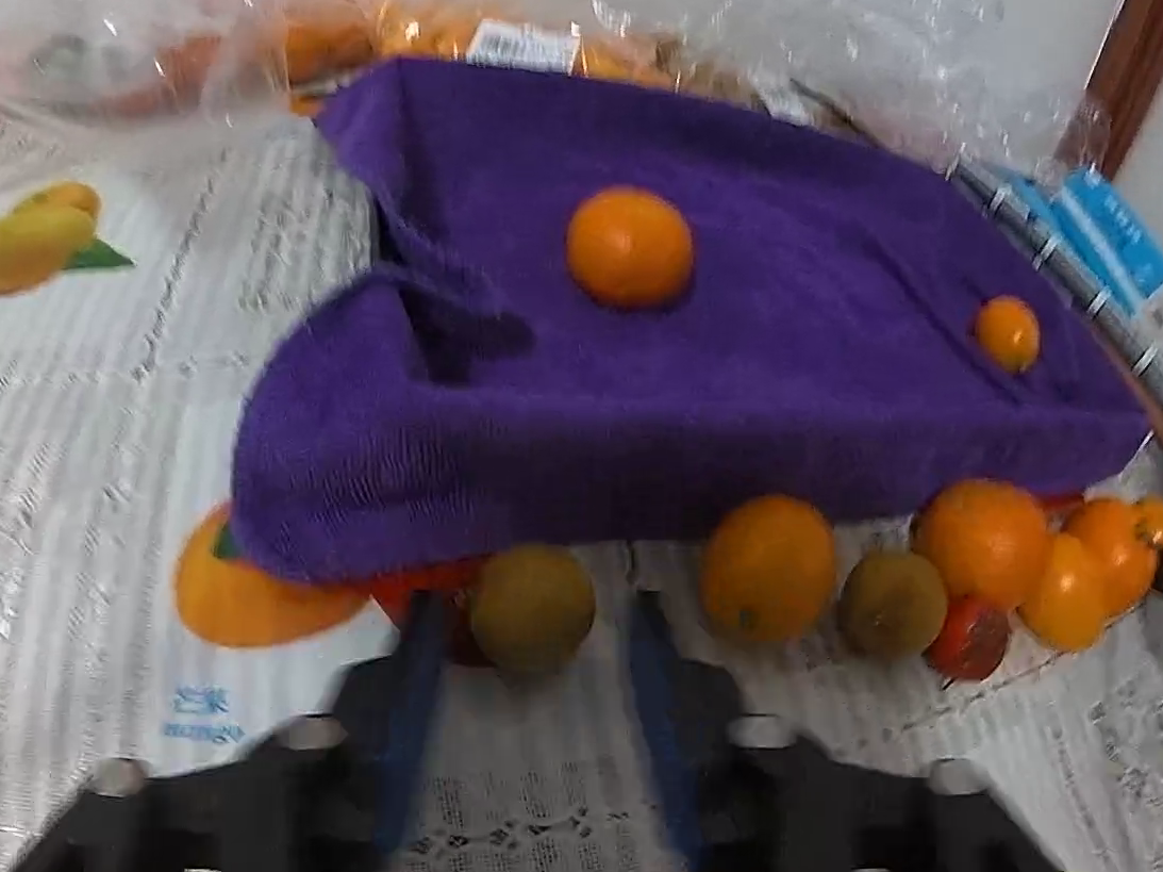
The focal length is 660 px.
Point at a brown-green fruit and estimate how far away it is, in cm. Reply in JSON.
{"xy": [534, 609], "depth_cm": 11.9}
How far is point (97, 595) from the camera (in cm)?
11.5
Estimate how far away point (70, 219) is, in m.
0.187
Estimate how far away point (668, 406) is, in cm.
13.1
